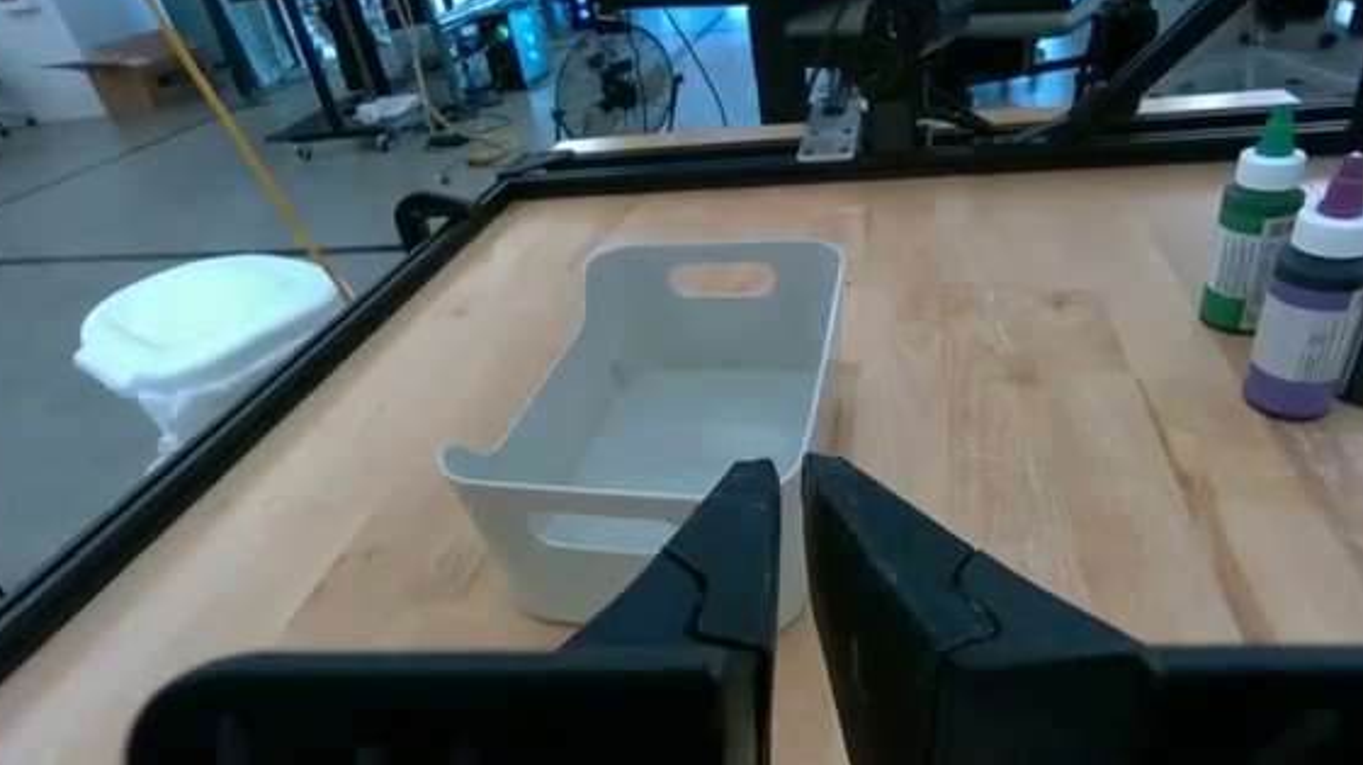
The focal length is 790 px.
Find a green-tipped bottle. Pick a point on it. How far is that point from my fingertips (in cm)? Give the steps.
Where the fingertips would meet: at (781, 478), depth ≈ 11.0 cm
Green-tipped bottle: at (1262, 205), depth ≈ 38.9 cm
Forward = object depth - fingertip depth = 38.9 - 11.0 = 27.9 cm
Right of the fingertips ≈ 26.6 cm
Down from the fingertips ≈ -8.7 cm
Straight-line distance = √(forward² + right² + down²) = √(27.9² + 26.6² + (-8.7)²) = 39.5 cm
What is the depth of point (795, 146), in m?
0.782
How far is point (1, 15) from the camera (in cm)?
447.9
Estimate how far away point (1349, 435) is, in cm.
35.5
